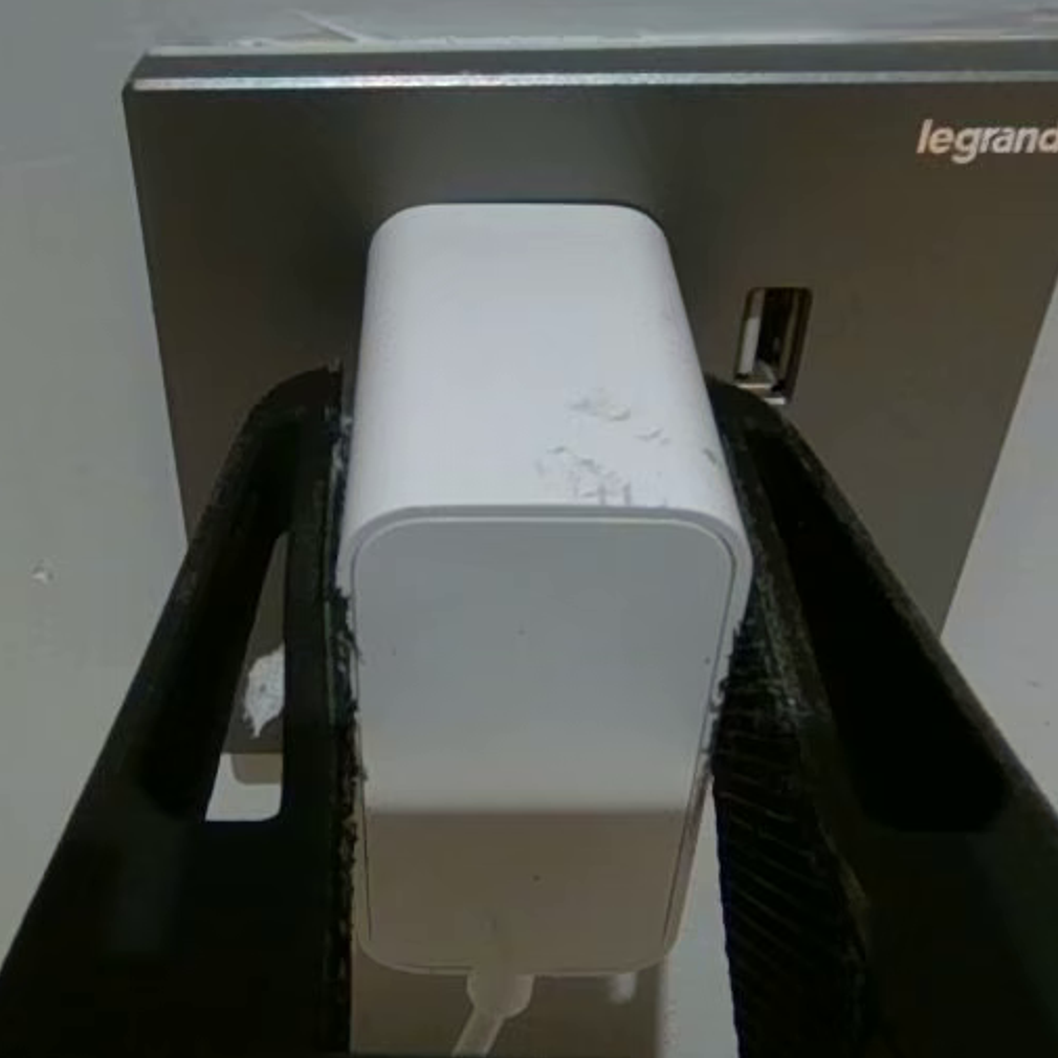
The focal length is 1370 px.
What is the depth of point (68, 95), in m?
0.139
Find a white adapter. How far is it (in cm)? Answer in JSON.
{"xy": [539, 510], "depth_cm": 9.6}
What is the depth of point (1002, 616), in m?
0.181
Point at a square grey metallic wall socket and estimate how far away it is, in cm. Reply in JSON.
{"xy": [857, 168], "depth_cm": 13.1}
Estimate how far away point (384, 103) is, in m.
0.127
